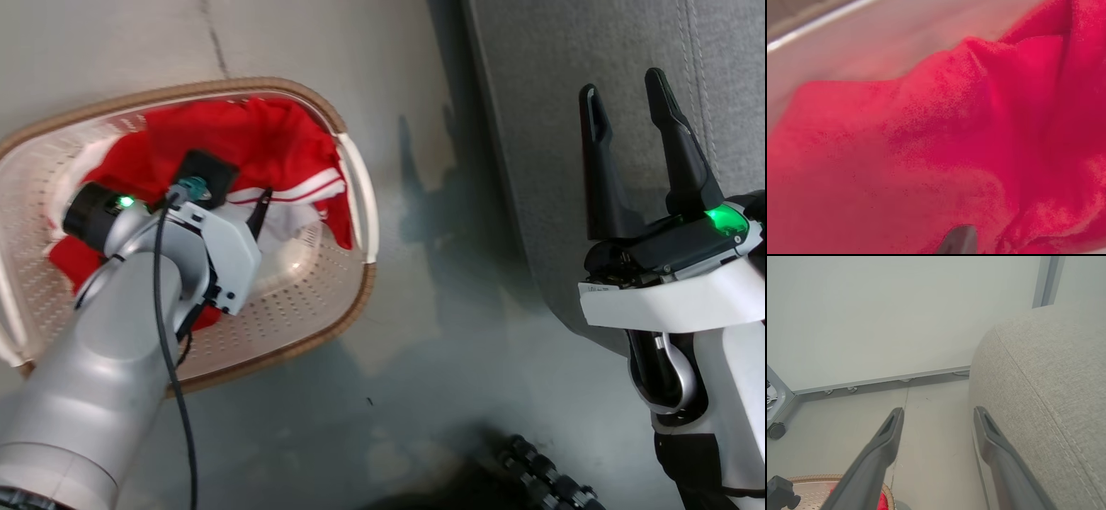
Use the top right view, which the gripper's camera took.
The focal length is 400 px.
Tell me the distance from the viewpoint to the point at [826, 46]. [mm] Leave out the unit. 138
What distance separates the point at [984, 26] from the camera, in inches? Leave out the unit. 5.8
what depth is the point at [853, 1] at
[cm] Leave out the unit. 13.2
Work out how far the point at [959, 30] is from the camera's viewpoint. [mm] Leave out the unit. 149
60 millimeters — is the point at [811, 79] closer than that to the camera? Nope
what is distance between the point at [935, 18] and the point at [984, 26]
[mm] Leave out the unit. 16
